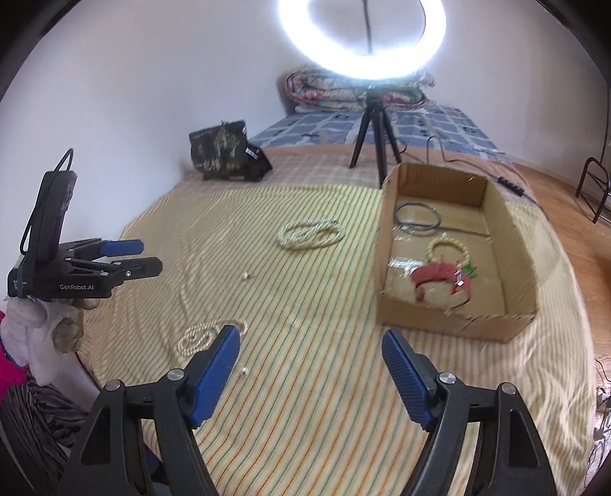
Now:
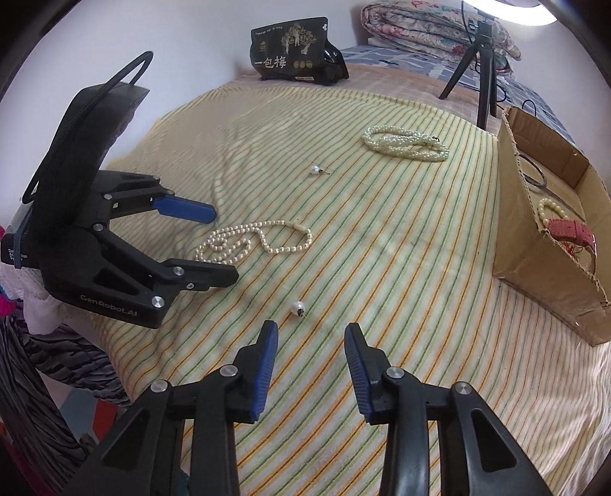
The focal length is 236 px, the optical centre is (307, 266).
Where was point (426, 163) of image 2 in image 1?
[325, 248]
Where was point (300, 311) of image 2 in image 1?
[245, 373]
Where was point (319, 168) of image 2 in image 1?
[247, 274]
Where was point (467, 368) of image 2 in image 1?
[358, 391]
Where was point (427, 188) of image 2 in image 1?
[323, 271]
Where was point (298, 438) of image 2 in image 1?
[257, 447]
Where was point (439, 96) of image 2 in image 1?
[349, 166]
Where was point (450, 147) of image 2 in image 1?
[347, 225]
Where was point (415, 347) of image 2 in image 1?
[317, 383]
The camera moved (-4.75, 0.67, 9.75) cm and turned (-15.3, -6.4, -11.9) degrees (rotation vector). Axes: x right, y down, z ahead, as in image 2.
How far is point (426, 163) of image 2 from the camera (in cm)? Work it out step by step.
Match in image 1: (325, 248)
Lens distortion: too large to triangulate
Estimated depth ≈ 19.7 cm
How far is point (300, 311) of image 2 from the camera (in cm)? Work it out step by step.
Match in image 1: (245, 373)
Lens distortion: too large to triangulate
Estimated depth ≈ 14.0 cm
